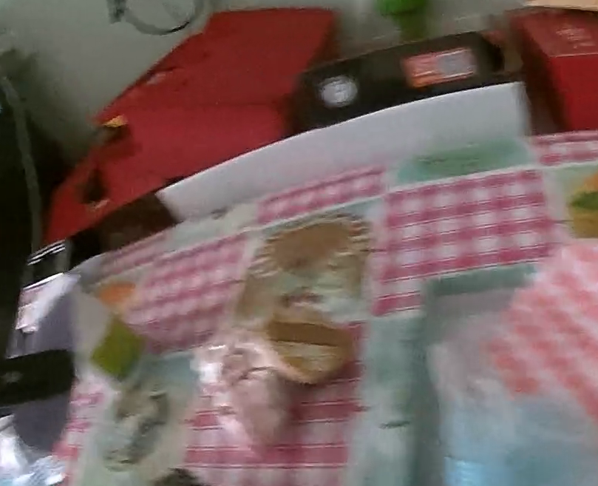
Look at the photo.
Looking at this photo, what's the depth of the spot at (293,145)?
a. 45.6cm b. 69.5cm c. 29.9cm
a

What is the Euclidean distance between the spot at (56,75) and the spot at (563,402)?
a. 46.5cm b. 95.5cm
b

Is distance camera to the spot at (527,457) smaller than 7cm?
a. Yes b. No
b

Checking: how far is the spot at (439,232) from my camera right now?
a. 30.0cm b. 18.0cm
a

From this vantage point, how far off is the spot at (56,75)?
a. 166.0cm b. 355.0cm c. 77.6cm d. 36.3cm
c

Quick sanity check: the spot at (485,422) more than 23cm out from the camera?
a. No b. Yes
a

